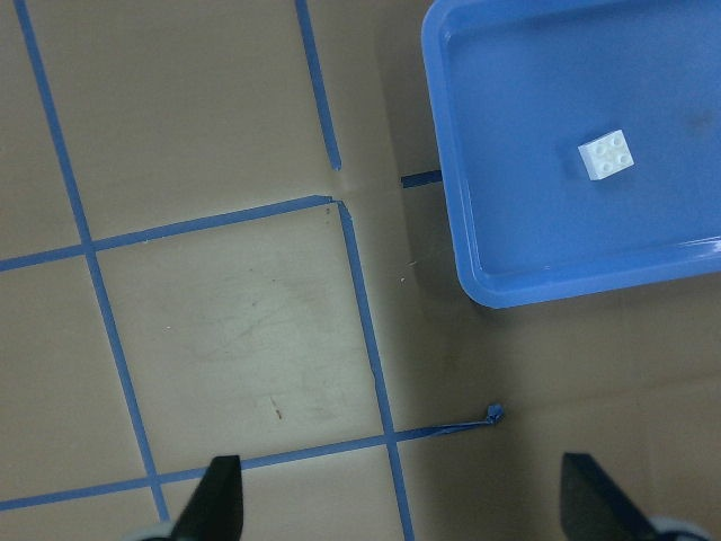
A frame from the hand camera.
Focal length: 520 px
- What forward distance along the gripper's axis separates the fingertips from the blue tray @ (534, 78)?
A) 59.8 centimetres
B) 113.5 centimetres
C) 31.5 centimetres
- C
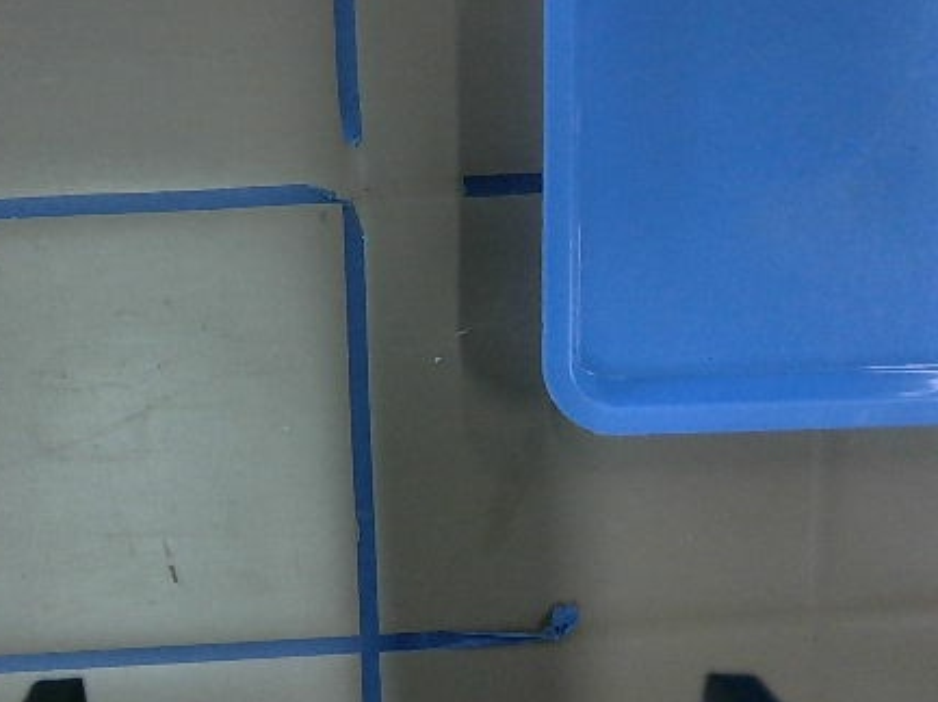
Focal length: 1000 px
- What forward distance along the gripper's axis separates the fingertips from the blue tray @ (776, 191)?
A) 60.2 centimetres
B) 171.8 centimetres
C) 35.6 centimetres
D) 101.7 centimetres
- C
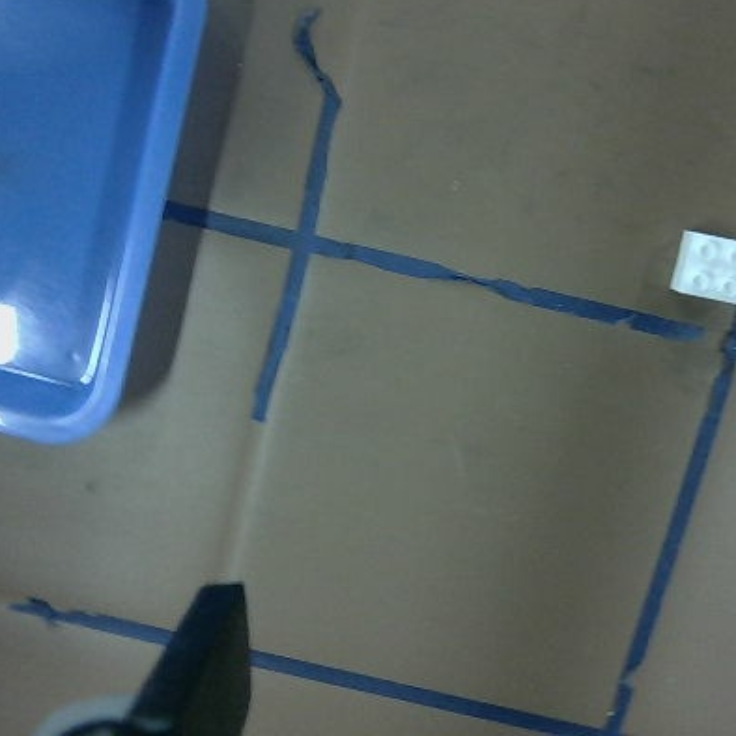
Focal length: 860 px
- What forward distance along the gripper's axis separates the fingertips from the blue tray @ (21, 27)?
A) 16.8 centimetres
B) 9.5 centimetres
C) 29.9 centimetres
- C
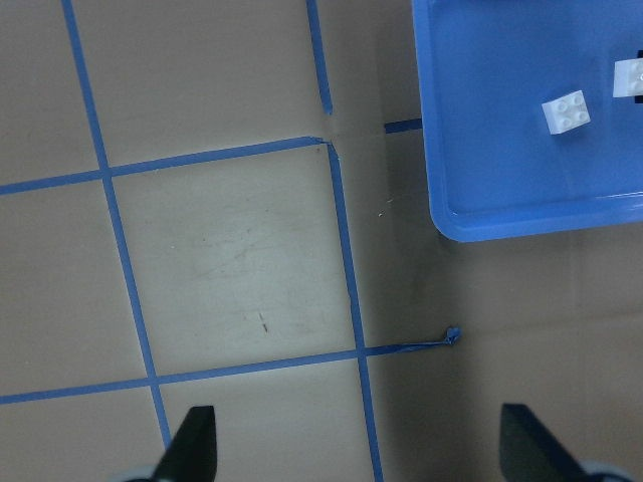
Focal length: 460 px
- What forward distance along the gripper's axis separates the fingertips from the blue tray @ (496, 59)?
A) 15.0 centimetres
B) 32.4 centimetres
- B
